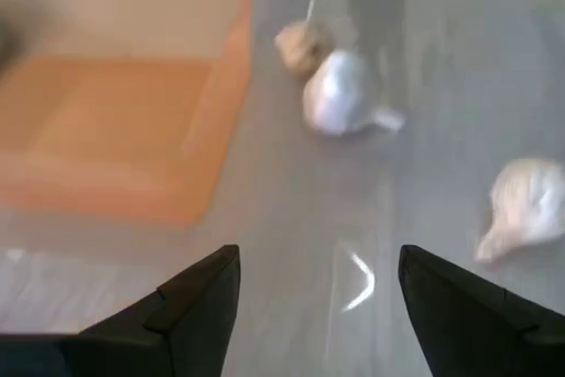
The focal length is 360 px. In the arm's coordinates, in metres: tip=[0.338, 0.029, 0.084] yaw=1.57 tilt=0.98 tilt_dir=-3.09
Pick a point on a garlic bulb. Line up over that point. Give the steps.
Garlic bulb: pixel (540, 198)
Going straight down, the gripper lands at: (327, 340)
Offset right in the picture: about 0.108 m
Offset up in the picture: about 0.054 m
Picture right, in the arm's axes = (cos(yaw), sin(yaw)) = (cos(1.57), sin(1.57)) = (0.001, 1.000)
Picture up, in the arm's axes = (-sin(yaw), cos(yaw)) = (-1.000, 0.001)
Move = offset right * picture right + offset up * picture up = 0.108 * (0.001, 1.000) + 0.054 * (-1.000, 0.001) = (-0.054, 0.108) m
New position = tip + move = (0.338, 0.029) + (-0.054, 0.108) = (0.284, 0.137) m
Length of the move = sqrt((-0.054)^2 + 0.108^2) = 0.121 m
Lined up to begin with (within 0.02 m)? 0.121 >= 0.02, so no
